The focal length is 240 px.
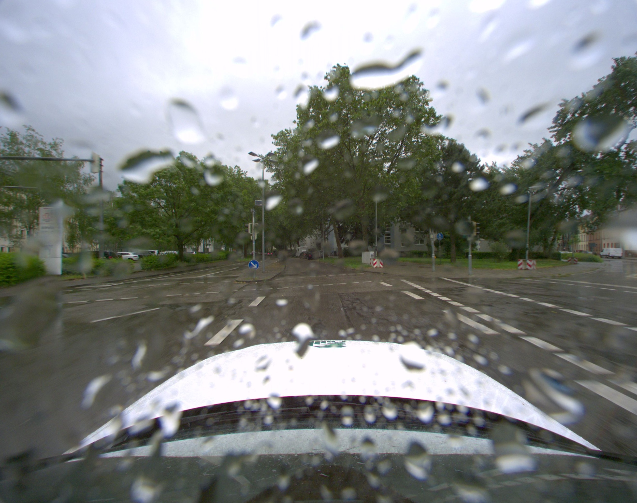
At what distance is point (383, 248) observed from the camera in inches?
2201

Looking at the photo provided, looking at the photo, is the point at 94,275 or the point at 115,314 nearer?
the point at 115,314

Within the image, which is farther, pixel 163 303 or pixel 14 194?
pixel 14 194

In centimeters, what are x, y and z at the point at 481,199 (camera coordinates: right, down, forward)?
(1231, -390, 1857)

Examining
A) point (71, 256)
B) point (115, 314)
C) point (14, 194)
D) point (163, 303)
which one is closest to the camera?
point (115, 314)

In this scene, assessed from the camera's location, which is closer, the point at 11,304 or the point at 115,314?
the point at 115,314

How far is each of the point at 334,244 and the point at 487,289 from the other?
206ft

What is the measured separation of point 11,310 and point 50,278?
2.49 metres

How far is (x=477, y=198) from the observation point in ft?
58.3

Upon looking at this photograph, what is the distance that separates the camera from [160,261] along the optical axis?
22619 mm

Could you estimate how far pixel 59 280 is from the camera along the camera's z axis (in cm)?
1351

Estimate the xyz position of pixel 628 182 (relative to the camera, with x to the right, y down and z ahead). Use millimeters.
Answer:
(32106, -7025, 25081)

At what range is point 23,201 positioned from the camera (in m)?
19.3

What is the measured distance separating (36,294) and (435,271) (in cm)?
2260

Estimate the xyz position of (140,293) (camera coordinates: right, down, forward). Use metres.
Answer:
(-7.31, 1.71, 9.54)

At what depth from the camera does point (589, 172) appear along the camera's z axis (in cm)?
2117

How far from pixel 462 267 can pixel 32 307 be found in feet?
85.7

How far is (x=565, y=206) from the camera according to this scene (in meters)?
32.1

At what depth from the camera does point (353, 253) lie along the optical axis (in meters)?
48.7

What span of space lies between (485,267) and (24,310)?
27.6 meters

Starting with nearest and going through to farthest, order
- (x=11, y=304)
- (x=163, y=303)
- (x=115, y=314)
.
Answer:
1. (x=115, y=314)
2. (x=163, y=303)
3. (x=11, y=304)

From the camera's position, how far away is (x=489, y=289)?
8.85 m

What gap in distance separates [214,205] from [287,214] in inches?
636
